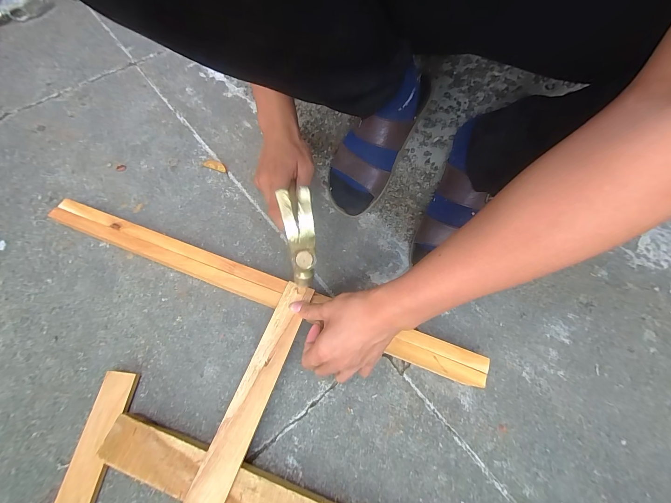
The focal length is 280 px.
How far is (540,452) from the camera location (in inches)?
13.81

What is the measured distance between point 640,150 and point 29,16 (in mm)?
1311

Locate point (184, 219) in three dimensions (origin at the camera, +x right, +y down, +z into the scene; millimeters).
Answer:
(-258, -55, 486)

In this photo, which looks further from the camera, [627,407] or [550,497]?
[627,407]

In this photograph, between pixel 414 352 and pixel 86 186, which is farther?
pixel 86 186

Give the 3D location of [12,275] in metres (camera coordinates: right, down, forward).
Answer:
(-0.511, 0.038, 0.450)

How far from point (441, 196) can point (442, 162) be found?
4.48 inches

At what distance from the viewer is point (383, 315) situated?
27.4 cm

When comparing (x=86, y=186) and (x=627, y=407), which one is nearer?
(x=627, y=407)

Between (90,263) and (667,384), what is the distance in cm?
86.1

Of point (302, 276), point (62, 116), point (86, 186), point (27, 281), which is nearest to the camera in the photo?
point (302, 276)

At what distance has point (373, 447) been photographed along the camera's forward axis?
0.350 m

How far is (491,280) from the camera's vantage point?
0.212 meters

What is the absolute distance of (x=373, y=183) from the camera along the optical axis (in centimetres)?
46.7

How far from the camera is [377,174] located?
46.1cm

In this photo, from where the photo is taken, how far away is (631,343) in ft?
1.345

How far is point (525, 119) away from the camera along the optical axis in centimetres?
31.8

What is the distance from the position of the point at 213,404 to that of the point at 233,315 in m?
0.116

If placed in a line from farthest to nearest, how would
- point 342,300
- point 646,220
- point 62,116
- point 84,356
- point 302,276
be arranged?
1. point 62,116
2. point 84,356
3. point 302,276
4. point 342,300
5. point 646,220

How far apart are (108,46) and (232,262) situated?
2.386ft

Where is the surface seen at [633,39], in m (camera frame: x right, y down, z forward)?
(0.256, -0.182, 0.245)

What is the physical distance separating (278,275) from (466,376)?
0.965 feet

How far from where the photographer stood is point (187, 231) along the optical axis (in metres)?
0.476
